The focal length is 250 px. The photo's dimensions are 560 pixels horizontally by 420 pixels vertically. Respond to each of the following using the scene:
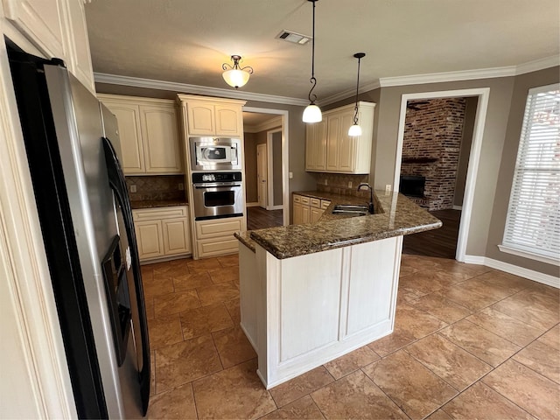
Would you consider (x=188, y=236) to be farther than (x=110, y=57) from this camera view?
Yes

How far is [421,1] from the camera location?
71.6 inches

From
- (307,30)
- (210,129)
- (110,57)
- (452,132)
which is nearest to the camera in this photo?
(307,30)

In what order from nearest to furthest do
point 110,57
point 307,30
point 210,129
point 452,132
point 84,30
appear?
point 84,30 < point 307,30 < point 110,57 < point 210,129 < point 452,132

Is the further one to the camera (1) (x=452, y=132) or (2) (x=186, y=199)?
(1) (x=452, y=132)

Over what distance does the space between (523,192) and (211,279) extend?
4112 mm

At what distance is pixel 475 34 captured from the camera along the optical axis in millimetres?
2293

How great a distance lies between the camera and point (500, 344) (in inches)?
79.7

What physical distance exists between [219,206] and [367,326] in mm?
2633

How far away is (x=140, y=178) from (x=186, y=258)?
1.43 meters

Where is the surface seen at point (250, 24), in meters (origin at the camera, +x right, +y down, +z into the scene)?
(-0.25, -1.59, 2.12)

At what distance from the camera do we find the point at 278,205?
7793 millimetres

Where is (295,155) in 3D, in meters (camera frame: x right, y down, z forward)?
(0.31, -1.10, 4.97)

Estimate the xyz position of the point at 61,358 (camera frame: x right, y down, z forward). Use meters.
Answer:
(-0.63, 0.43, 0.72)

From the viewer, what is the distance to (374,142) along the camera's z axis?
3.85 meters

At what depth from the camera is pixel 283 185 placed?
5043 millimetres

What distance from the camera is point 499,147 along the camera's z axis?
328 cm

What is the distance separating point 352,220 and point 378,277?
0.56m

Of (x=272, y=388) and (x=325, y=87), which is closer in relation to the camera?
(x=272, y=388)

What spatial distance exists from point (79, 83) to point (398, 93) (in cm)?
390

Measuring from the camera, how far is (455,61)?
9.59 ft

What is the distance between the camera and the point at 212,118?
3553 mm

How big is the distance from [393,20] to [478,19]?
701 mm
